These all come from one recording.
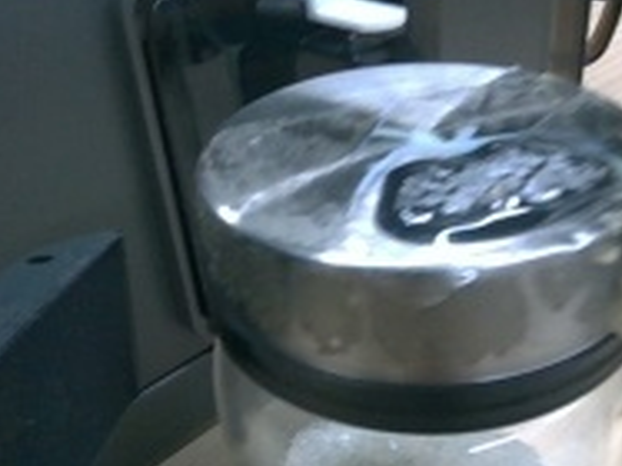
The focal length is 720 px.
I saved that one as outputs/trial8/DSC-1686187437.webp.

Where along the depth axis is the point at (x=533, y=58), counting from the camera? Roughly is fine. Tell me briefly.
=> Roughly 226 mm from the viewpoint.
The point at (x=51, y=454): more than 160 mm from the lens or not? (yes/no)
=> no
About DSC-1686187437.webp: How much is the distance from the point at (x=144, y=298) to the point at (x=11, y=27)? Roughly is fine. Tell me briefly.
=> Roughly 61 mm.
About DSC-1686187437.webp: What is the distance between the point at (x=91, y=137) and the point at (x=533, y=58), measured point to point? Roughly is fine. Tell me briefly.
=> Roughly 150 mm.
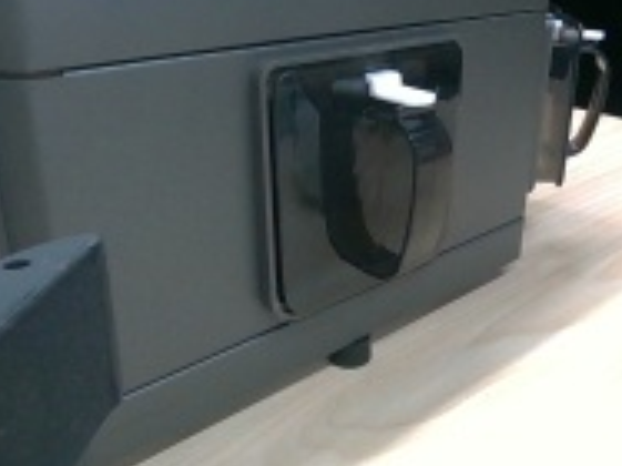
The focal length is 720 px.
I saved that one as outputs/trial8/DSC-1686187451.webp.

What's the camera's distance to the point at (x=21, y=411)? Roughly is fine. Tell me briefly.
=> Roughly 77 mm.
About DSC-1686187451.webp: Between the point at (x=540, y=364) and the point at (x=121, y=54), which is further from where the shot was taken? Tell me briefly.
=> I'd go with the point at (x=540, y=364).
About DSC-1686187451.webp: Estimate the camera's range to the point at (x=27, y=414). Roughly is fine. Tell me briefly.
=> It's roughly 78 mm from the lens.
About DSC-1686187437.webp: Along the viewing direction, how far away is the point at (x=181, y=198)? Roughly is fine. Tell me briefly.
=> Around 151 mm.
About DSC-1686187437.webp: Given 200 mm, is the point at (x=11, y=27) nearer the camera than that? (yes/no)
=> yes
